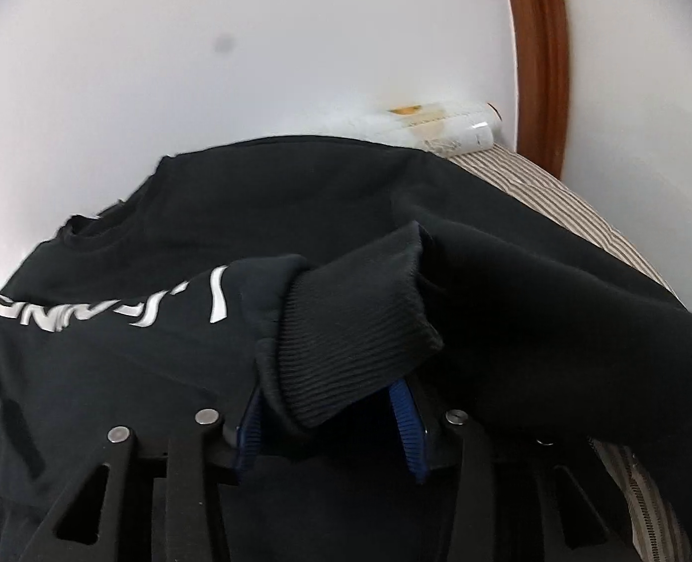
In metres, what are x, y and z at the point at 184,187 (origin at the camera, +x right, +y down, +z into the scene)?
(-0.147, -0.086, 0.243)

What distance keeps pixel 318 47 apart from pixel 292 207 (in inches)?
7.26

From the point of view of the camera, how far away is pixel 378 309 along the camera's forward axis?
0.094 meters

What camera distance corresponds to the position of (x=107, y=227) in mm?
239

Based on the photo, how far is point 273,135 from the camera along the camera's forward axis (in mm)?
298

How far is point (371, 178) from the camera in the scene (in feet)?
0.781

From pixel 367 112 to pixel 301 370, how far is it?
1.010ft

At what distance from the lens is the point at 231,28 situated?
8.29 inches

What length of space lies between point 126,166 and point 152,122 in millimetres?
61

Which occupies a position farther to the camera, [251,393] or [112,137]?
[112,137]

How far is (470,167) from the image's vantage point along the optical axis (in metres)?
0.288

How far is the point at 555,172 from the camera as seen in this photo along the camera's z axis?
1.202 feet

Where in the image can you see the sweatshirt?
[177,330]

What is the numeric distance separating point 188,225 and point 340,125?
0.607 feet

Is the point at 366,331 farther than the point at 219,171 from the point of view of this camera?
No

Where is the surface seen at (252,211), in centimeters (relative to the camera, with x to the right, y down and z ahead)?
(-7.8, -5.8, 24.2)

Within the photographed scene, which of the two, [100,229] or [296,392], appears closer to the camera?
[296,392]

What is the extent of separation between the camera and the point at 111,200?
10.95 inches
